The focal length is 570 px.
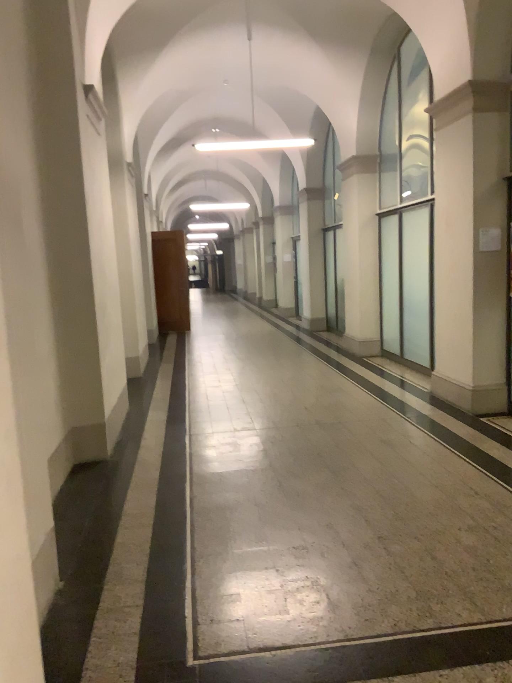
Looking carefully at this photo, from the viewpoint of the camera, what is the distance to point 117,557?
2.96m

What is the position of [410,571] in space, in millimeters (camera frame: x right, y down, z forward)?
(743, 1129, 2707)

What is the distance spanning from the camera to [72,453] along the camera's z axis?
4465mm

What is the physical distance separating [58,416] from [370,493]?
2.41 metres

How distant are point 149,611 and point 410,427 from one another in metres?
3.05

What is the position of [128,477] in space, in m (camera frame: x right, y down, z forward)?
(-0.92, 1.04, 4.11)

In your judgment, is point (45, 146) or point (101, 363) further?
point (101, 363)

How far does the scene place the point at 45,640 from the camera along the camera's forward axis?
90.1 inches

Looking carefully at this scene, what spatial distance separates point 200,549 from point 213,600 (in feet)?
1.50

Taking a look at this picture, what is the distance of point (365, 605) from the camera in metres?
2.46

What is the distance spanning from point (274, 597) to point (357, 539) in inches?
26.6

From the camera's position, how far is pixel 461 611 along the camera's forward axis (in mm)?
2396

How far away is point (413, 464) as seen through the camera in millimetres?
4070

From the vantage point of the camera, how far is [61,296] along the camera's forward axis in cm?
445

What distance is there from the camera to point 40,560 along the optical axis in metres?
2.35

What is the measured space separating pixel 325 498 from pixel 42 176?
3101 millimetres

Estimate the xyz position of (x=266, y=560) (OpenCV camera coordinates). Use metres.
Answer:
(0.06, 1.14, 2.87)

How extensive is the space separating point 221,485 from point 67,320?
181 cm

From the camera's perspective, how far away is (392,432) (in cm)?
479
